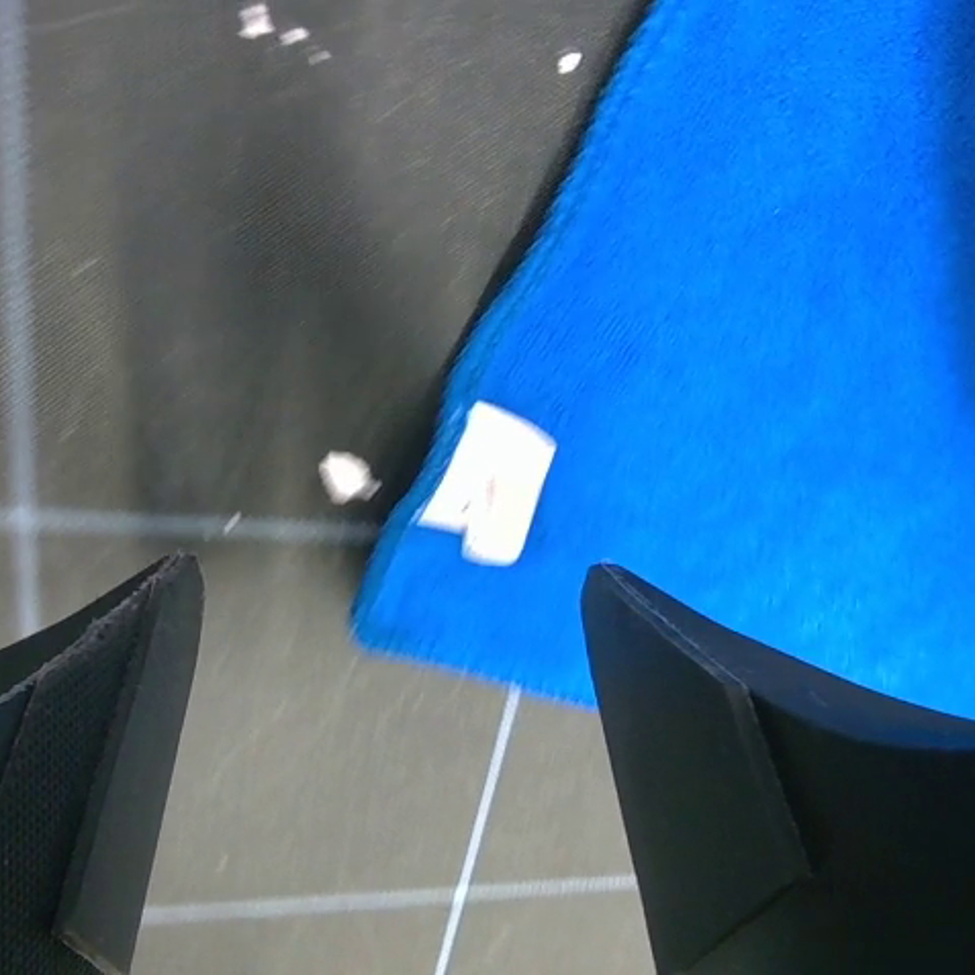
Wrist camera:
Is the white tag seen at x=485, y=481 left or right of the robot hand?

right

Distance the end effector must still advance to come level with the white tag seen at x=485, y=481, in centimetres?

2.0

